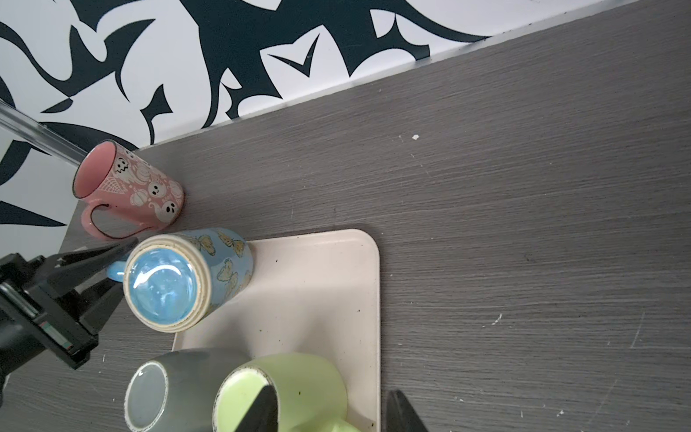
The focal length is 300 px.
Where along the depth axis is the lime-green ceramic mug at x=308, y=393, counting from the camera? 22.2 centimetres
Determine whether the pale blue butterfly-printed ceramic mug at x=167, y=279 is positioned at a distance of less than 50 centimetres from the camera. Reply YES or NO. YES
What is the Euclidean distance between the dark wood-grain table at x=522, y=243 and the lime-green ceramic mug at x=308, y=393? 22.6 centimetres
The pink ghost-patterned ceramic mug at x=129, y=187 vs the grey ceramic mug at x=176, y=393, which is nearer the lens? the grey ceramic mug
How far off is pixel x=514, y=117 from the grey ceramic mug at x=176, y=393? 41.6 centimetres
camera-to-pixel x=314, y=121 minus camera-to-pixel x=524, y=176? 14.6 centimetres
